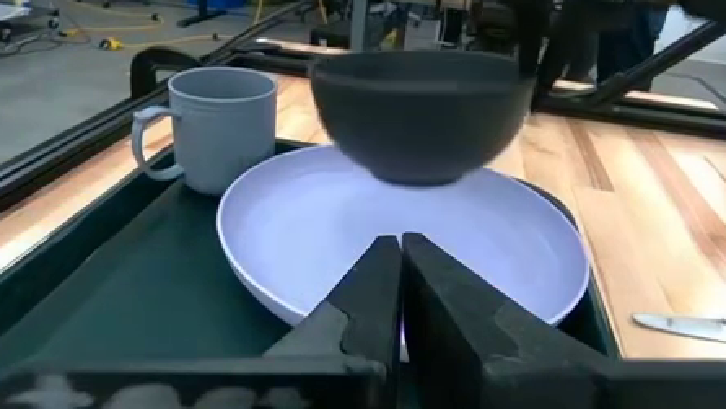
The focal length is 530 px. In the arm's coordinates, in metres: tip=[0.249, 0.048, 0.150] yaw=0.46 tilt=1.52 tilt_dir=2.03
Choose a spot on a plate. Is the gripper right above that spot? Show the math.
Plate: at (484, 235)
Where the gripper would land: below the image
Gap right in the image ≈ 0.105 m
Gap up in the image ≈ 0.278 m
Image right, in the arm's axes = (cos(yaw), sin(yaw)) = (cos(0.46), sin(0.46)) = (0.896, 0.444)
Image up, in the arm's axes = (-sin(yaw), cos(yaw)) = (-0.444, 0.896)
Move = gap right * image right + gap up * image up = 0.105 * (0.896, 0.444) + 0.278 * (-0.444, 0.896) = (-0.029, 0.296) m
Goal = tip + move = (0.249, 0.048) + (-0.029, 0.296) = (0.220, 0.344) m
Distance to move = sqrt((-0.029)^2 + 0.296^2) = 0.297 m
Lined up (within 0.02 m)? 0.297 >= 0.02, so no
